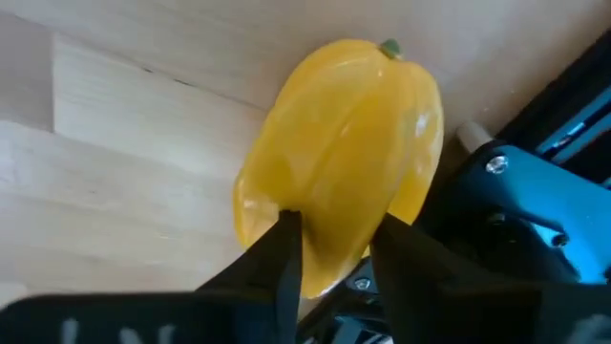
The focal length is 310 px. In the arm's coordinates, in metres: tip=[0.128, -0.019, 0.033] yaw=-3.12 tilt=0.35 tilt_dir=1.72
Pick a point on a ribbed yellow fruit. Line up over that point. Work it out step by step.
Ribbed yellow fruit: pixel (342, 159)
Spot straight below the gripper: (332, 223)
Error right in the image ≈ 0.002 m
Error up in the image ≈ 0.028 m
Image right, in the arm's axes = (cos(yaw), sin(yaw)) = (cos(-3.12), sin(-3.12)) = (-1.000, -0.022)
Image up, in the arm's axes = (-sin(yaw), cos(yaw)) = (0.022, -1.000)
Move = error right * image right + error up * image up = 0.002 * (-1.000, -0.022) + 0.028 * (0.022, -1.000) = (-0.001, -0.028) m
Goal = tip + move = (0.128, -0.019) + (-0.001, -0.028) = (0.127, -0.047) m
Distance to move = sqrt((-0.001)^2 + (-0.028)^2) = 0.028 m
Lined up before the move (within 0.02 m)? 0.028 >= 0.02, so no
